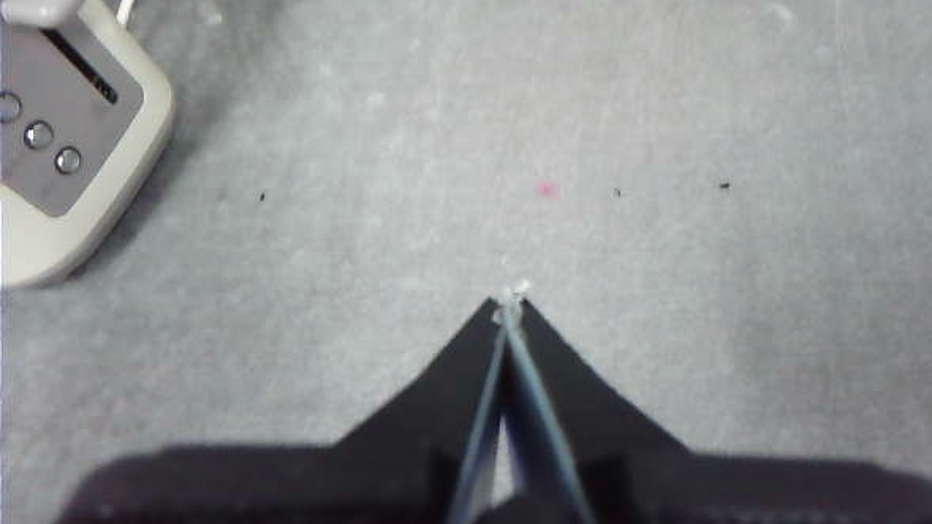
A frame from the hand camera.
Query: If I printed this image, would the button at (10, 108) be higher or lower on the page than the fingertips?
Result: Higher.
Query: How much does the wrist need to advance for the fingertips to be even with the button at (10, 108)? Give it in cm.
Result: 18.8 centimeters.
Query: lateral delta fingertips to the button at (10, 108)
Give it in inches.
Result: Left 8.8 inches.
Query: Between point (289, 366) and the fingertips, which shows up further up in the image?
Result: The fingertips.
